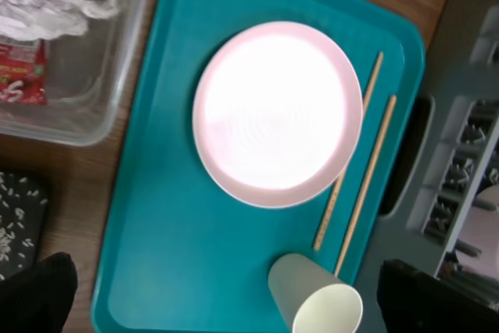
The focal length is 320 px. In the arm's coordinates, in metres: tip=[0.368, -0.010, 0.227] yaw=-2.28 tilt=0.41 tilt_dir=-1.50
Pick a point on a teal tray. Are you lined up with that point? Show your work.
Teal tray: pixel (193, 244)
Where the gripper would land: (157, 151)
Error right in the picture ~ 0.035 m
Error up in the picture ~ -0.102 m
Picture right, in the arm's axes = (cos(yaw), sin(yaw)) = (cos(-2.28), sin(-2.28)) = (-0.651, -0.759)
Picture up, in the arm's axes = (-sin(yaw), cos(yaw)) = (0.759, -0.651)
Move = error right * picture right + error up * picture up = 0.035 * (-0.651, -0.759) + (-0.102) * (0.759, -0.651) = (-0.100, 0.040) m
Target = tip + move = (0.368, -0.010) + (-0.100, 0.040) = (0.268, 0.030) m
Distance to move = sqrt((-0.100)**2 + 0.040**2) = 0.108 m
Lined up (within 0.02 m)? 0.108 >= 0.02, so no
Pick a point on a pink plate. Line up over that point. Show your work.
Pink plate: pixel (278, 109)
Where the gripper would land: (157, 151)
Error right in the picture ~ 0.124 m
Error up in the picture ~ 0.042 m
Picture right, in the arm's axes = (cos(yaw), sin(yaw)) = (cos(-2.28), sin(-2.28)) = (-0.651, -0.759)
Picture up, in the arm's axes = (-sin(yaw), cos(yaw)) = (0.759, -0.651)
Move = error right * picture right + error up * picture up = 0.124 * (-0.651, -0.759) + 0.042 * (0.759, -0.651) = (-0.049, -0.121) m
Target = tip + move = (0.368, -0.010) + (-0.049, -0.121) = (0.319, -0.131) m
Distance to move = sqrt((-0.049)**2 + (-0.121)**2) = 0.131 m
Lined up to begin with (within 0.02 m)? 0.131 >= 0.02, so no
